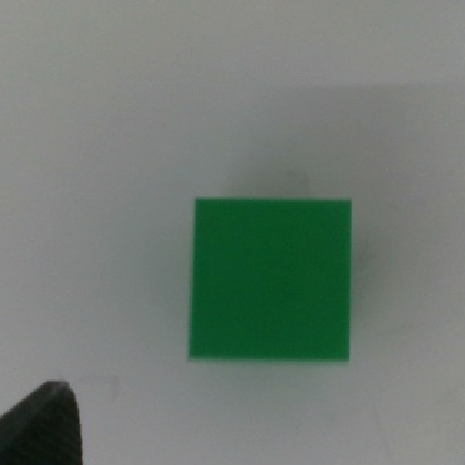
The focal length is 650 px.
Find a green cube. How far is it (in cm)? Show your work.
Pixel: (272, 243)
Opposite edges: (268, 358), (272, 200)
Size in the image = √((272 − 268)² + (358 − 200)²) = 158 px
True size ≈ 5.0 cm
Distance from the camera = focal length × true size ÷ size in the image = 650 × 5.0 ÷ 158 = 20.6 cm
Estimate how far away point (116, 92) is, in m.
0.255
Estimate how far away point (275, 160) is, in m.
0.256
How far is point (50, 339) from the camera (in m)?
0.250
